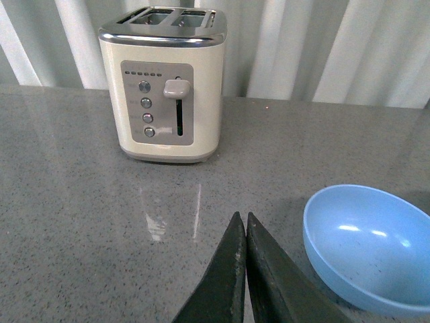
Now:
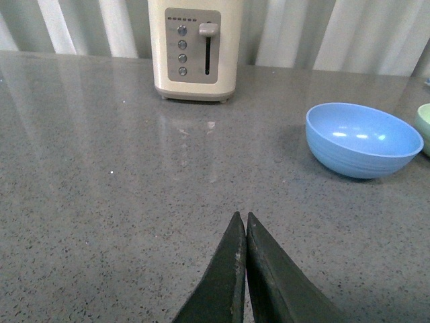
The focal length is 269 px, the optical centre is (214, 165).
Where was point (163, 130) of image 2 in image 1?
[122, 214]
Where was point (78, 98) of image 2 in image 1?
[27, 157]
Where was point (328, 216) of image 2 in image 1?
out of view
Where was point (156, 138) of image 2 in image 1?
[112, 229]
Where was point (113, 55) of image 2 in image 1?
[84, 85]
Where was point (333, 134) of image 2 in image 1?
[339, 224]
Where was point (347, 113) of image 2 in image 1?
[358, 199]
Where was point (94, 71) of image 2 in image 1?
[58, 111]
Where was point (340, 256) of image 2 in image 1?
out of view
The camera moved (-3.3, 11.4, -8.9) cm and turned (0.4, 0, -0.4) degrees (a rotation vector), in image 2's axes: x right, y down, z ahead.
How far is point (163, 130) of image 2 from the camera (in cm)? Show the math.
Same point in image 1: (122, 214)
Lens distortion: small
Corrected for the turn = (122, 214) rotated by (-0.4, 0, 0.4) degrees = (122, 215)
Shift in y = 215 - 130 = 85 px
Pixels from centre = 215 - 165 = 50 px
Depth = (focal length · move down - pixels from centre · move ahead) / shift = (269 · 11.4 - 50 · (-8.9)) / 85 = (3066.6 - (-445)) / 85 = 3511.6 / 85 = 41.3 cm
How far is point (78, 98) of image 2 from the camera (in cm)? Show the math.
Same point in image 1: (27, 157)
Lens distortion: small
Corrected for the turn = (27, 157) rotated by (-0.4, 0, 0.4) degrees = (27, 158)
Shift in y = 158 - 98 = 60 px
Pixels from centre = 158 - 165 = -7 px
Depth = (focal length · move down - pixels from centre · move ahead) / shift = (269 · 11.4 - (-7) · (-8.9)) / 60 = (3066.6 - 62.3) / 60 = 3004.3 / 60 = 50.1 cm
